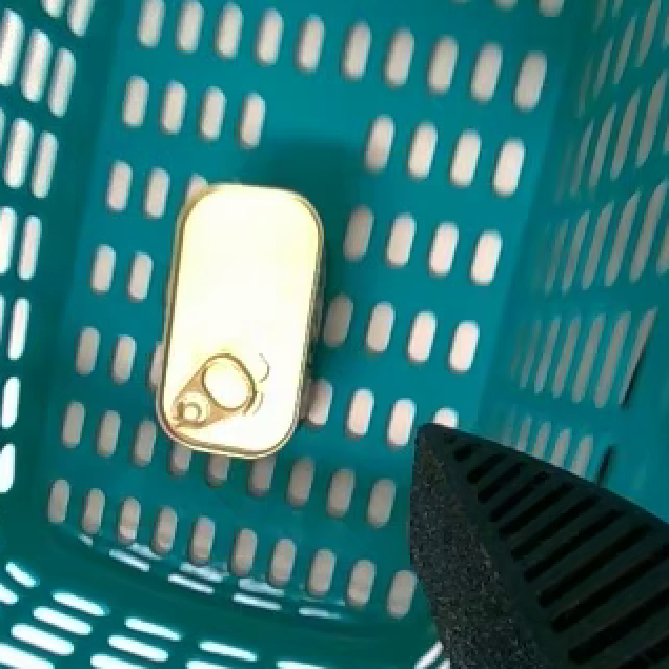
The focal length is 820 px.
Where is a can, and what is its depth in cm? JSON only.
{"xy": [249, 297], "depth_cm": 31.5}
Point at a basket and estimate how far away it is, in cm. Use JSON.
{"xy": [411, 13], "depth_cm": 33.9}
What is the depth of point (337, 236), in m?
0.355
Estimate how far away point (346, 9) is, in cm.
34.3
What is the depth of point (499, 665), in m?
0.097
